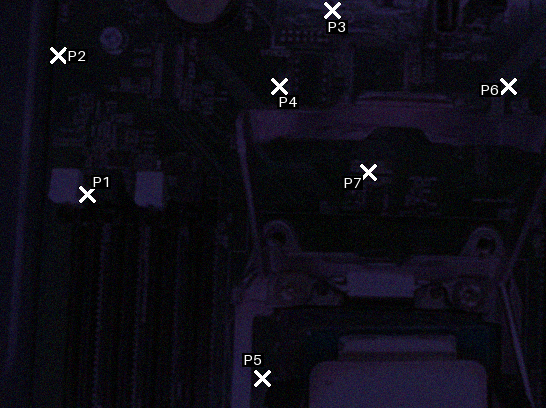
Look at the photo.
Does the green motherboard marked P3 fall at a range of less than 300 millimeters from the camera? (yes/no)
Yes.
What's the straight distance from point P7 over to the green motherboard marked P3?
46 millimeters.
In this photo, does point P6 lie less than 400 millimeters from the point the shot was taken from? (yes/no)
Yes.
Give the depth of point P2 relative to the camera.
179 millimeters.
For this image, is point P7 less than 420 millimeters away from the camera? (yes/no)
Yes.
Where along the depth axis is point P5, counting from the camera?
173 millimeters.
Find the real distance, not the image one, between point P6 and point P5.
102 millimeters.
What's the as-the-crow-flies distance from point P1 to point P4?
56 millimeters.
